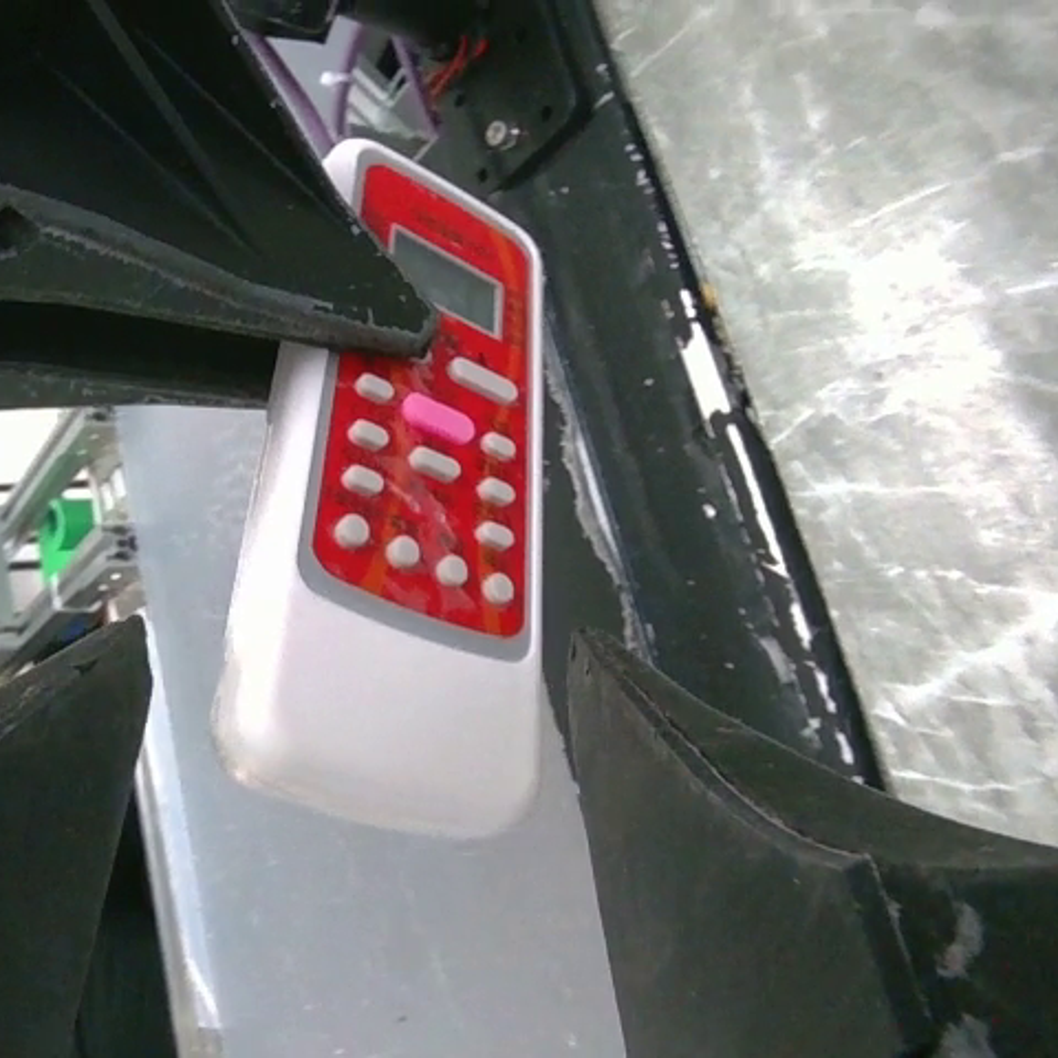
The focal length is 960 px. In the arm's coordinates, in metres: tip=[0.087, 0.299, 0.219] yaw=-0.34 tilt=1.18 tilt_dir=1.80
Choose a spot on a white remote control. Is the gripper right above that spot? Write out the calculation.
White remote control: at (378, 721)
Spot straight below the gripper: (355, 644)
Error right in the picture ≈ 0.010 m
Error up in the picture ≈ -0.010 m
Picture right, in the arm's axes = (cos(yaw), sin(yaw)) = (cos(-0.34), sin(-0.34)) = (0.943, -0.333)
Picture up, in the arm's axes = (-sin(yaw), cos(yaw)) = (0.333, 0.943)
Move = error right * picture right + error up * picture up = 0.010 * (0.943, -0.333) + (-0.010) * (0.333, 0.943) = (0.006, -0.013) m
Target = tip + move = (0.087, 0.299) + (0.006, -0.013) = (0.093, 0.286) m
Length of the move = sqrt(0.006^2 + (-0.013)^2) = 0.014 m
Lined up (within 0.02 m)? 0.014 < 0.02, so yes
